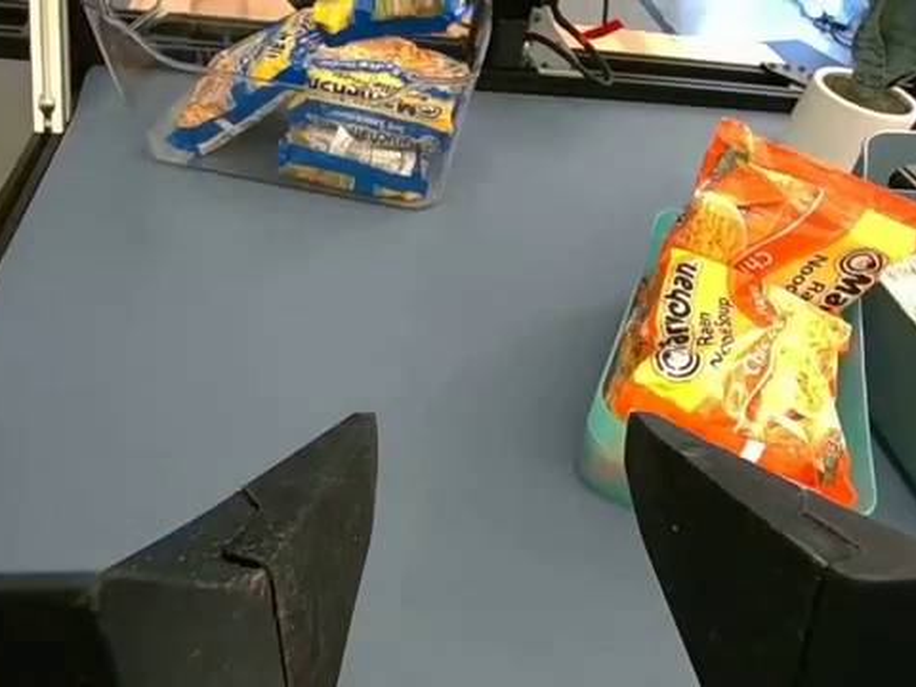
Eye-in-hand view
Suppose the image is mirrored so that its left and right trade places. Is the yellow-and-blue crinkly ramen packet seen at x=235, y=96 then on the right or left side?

right

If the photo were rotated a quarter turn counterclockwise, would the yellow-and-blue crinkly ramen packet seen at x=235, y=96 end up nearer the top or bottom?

bottom

